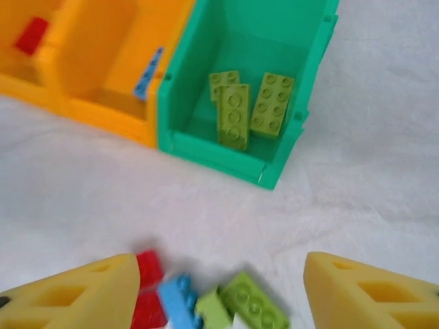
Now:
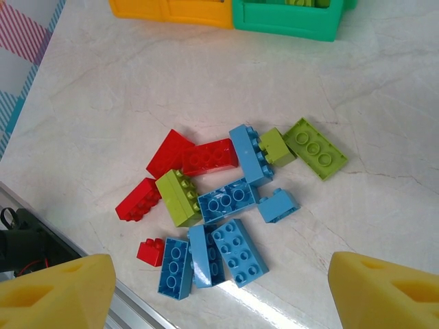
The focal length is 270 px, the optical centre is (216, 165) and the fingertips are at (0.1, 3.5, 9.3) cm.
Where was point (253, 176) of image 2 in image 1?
out of view
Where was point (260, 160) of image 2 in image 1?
[196, 327]
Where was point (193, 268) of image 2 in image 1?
out of view
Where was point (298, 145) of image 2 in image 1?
[238, 302]
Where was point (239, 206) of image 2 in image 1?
out of view
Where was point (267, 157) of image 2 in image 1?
[206, 325]
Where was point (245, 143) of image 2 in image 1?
[177, 307]
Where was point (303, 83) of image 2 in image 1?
[239, 223]
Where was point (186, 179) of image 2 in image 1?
out of view
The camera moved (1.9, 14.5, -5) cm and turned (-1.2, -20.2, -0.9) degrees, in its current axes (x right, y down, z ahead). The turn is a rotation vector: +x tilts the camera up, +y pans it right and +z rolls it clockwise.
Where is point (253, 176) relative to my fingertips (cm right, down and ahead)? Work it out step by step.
In image 1: out of view, so can't triangulate
Estimated depth ~ 27.4 cm
Right of the camera = (x - centre x) * depth / focal length = (253 - 216) * 27.4 / 270 = 3.8 cm
Down from the camera = (y - centre y) * depth / focal length = (176 - 165) * 27.4 / 270 = 1.1 cm
Offset = (right, down, depth) - fingertips = (3.8, 1.1, 27.4) - (0.1, 3.5, 9.3) = (3.7, -2.4, 18.1) cm
Between the fingers? no
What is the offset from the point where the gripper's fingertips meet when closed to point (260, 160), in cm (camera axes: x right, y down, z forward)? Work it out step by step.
In image 1: (196, 327)
Lens distortion: small
With the camera's turn undone = (196, 327) rotated by (1.2, 20.2, 0.9) degrees = (290, 325)
Parallax in y = 325 - 160 = 165 px
Pixels from centre = 325 - 165 = 160 px
Depth = (focal length * move down - pixels from centre * move ahead) / parallax = (270 * 14.5 - 160 * (-5)) / 165 = (3915 - (-800)) / 165 = 4715 / 165 = 28.6 cm
Right of the camera = (x - centre x) * depth / focal length = (260 - 216) * 28.6 / 270 = 4.7 cm
Down from the camera = (y - centre y) * depth / focal length = (160 - 165) * 28.6 / 270 = -0.5 cm
Offset = (right, down, depth) - fingertips = (4.7, -0.5, 28.6) - (0.1, 3.5, 9.3) = (4.6, -4.0, 19.3) cm
Between the fingers? no
